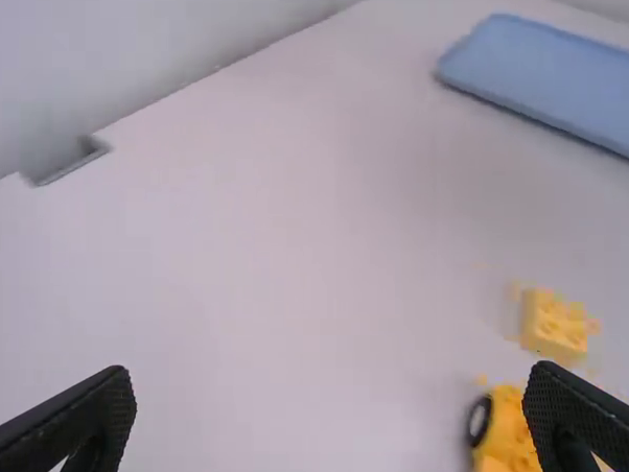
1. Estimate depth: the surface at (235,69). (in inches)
17.8 in.
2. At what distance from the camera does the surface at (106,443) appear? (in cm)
8.5 cm.
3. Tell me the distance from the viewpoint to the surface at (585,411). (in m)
0.071 m.
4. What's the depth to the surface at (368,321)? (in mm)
261 mm.
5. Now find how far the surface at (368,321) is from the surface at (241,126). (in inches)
8.8 in.
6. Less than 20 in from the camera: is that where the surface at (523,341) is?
Yes.
